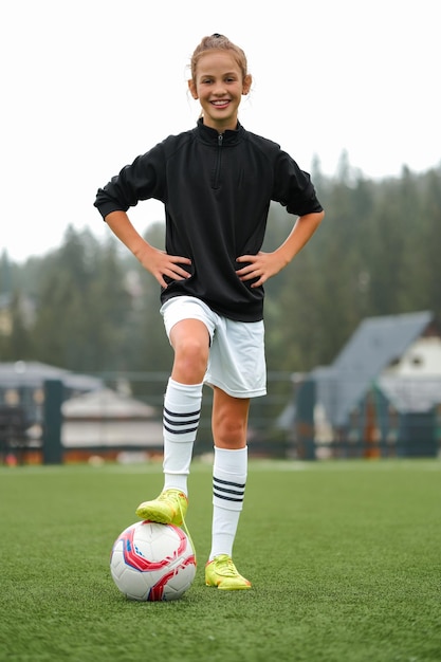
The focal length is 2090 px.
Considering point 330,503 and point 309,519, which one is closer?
point 309,519

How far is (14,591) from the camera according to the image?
6086 millimetres

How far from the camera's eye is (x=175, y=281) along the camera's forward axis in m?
6.67

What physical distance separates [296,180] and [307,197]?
137 mm

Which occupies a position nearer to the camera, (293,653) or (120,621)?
(293,653)

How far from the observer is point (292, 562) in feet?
25.7

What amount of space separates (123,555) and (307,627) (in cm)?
125

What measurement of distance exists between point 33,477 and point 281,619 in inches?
691

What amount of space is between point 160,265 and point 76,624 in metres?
1.99

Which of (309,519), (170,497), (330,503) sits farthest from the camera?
(330,503)

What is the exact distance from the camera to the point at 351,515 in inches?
498

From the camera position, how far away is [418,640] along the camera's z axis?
457 centimetres

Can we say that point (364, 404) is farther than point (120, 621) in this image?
Yes

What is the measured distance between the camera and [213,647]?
438 cm

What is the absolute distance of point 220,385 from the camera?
22.1ft

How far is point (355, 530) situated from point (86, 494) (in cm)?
690

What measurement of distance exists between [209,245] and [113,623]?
1.94 metres

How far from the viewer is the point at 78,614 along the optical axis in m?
5.23

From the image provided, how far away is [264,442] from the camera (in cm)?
3384

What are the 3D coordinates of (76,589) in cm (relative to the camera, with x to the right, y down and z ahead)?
(-43, 77, 622)

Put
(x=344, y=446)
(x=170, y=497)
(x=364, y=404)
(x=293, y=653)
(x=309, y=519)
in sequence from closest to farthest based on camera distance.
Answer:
1. (x=293, y=653)
2. (x=170, y=497)
3. (x=309, y=519)
4. (x=344, y=446)
5. (x=364, y=404)

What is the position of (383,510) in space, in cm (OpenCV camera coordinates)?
(105, 115, 1343)

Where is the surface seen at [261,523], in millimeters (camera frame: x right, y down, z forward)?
(226, 1057, 11445)
